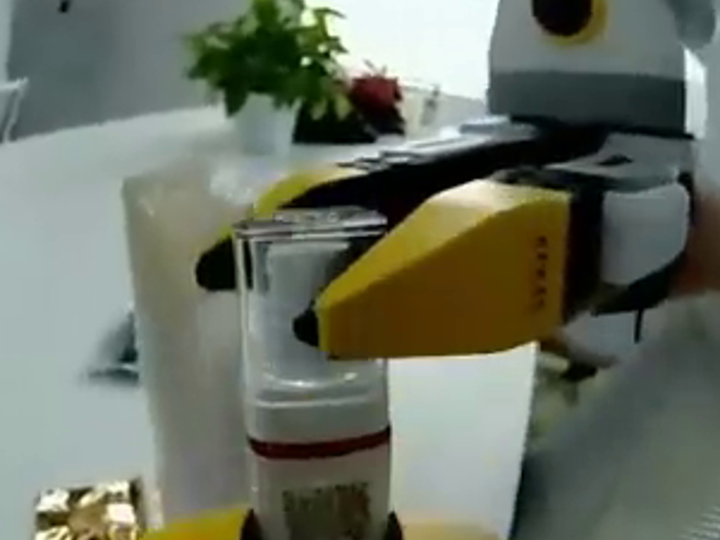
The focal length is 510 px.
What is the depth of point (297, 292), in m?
0.085
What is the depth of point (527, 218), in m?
0.075
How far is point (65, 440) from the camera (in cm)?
27.9
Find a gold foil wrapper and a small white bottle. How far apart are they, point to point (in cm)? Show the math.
Gold foil wrapper: pixel (87, 524), depth ~ 22.8 cm
Small white bottle: pixel (314, 409), depth ~ 8.7 cm
Gap in the image plane ~ 15.1 cm
Depth gap = 22.8 - 8.7 = 14.1 cm
Distance = sqrt(gap in the image plane**2 + depth gap**2) = sqrt(15.1**2 + 14.1**2) = 20.7 cm
